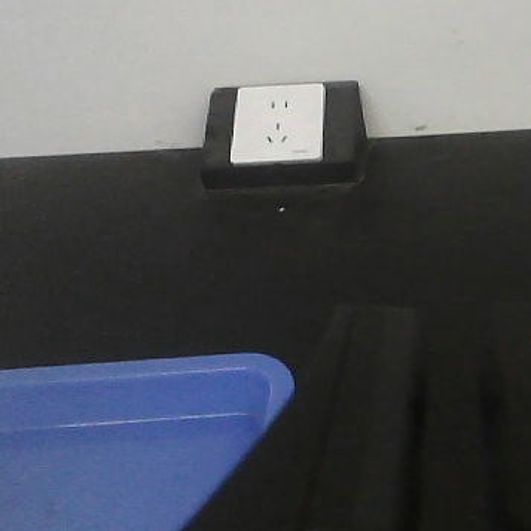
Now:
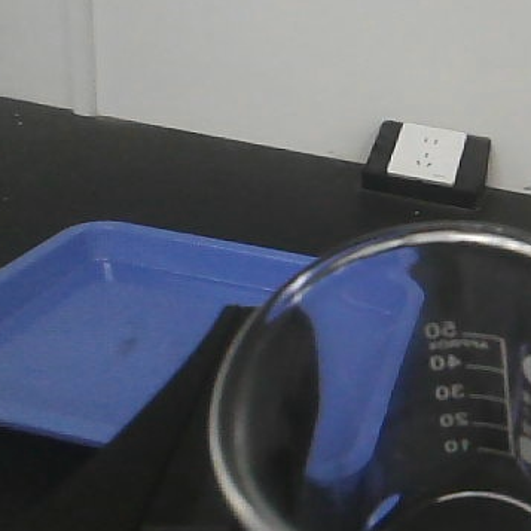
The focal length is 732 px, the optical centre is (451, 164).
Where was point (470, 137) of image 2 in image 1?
[331, 87]
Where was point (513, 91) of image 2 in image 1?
[369, 15]
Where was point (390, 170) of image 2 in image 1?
[235, 158]
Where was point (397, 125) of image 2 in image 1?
[232, 93]
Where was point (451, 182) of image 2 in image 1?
[317, 155]
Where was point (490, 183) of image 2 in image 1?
[371, 134]
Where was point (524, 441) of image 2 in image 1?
out of view
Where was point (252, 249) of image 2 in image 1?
[33, 375]
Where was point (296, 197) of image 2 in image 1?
[115, 232]
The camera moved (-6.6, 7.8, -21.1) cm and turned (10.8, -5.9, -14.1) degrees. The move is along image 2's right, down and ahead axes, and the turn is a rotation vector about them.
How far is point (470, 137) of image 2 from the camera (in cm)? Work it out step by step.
Same point in image 1: (331, 87)
Lens distortion: small
Without the rotation = (331, 87) rotated by (-10.8, 5.9, 14.1) degrees = (412, 207)
Disparity in y = 207 - 137 = 70 px
Pixels from centre = 207 - 164 = 43 px
Depth = (focal length · move down - pixels from centre · move ahead) / disparity = (732 · 7.8 - 43 · (-21.1)) / 70 = (5709.6 - (-907.3)) / 70 = 6616.9 / 70 = 94.5 cm
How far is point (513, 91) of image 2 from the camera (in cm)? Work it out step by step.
Same point in image 1: (369, 15)
Lens distortion: small
Without the rotation = (369, 15) rotated by (-10.8, 5.9, 14.1) degrees = (466, 148)
Disparity in y = 148 - 91 = 57 px
Pixels from centre = 148 - 164 = -16 px
Depth = (focal length · move down - pixels from centre · move ahead) / disparity = (732 · 7.8 - (-16) · (-21.1)) / 57 = (5709.6 - 337.6) / 57 = 5372 / 57 = 94.2 cm
